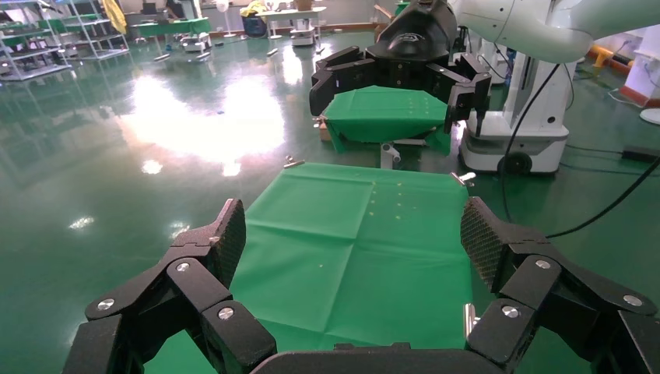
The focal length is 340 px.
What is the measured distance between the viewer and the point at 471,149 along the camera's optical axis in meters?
2.486

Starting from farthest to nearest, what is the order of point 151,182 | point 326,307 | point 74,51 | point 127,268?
point 74,51 → point 151,182 → point 127,268 → point 326,307

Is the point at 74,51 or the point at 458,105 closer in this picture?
the point at 458,105

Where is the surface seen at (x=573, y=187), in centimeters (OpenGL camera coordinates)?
(159.5, 2.5, -220.2)

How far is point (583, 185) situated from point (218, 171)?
2.608 m

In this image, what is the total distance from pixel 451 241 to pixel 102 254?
6.474ft

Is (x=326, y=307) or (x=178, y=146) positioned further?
(x=178, y=146)

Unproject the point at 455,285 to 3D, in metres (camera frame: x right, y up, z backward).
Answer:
(0.268, -0.203, -0.726)

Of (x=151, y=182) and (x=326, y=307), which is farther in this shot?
(x=151, y=182)

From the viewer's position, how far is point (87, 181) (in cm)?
258.0

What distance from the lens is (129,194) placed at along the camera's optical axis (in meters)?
2.442

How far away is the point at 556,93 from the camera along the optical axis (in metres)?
2.056

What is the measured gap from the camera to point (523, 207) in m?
2.034

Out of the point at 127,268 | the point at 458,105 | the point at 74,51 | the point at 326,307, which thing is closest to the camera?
the point at 458,105

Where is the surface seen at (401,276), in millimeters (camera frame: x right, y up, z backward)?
(157, -189, -746)

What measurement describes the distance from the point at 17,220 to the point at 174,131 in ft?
4.822

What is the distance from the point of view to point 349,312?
0.671 meters

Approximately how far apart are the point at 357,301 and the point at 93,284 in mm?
1700

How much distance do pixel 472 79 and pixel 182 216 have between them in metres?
2.243

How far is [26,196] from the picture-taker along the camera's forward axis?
243.2 cm

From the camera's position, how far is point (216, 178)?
8.560 feet

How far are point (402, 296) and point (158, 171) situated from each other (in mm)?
2540

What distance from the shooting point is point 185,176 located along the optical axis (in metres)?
2.631
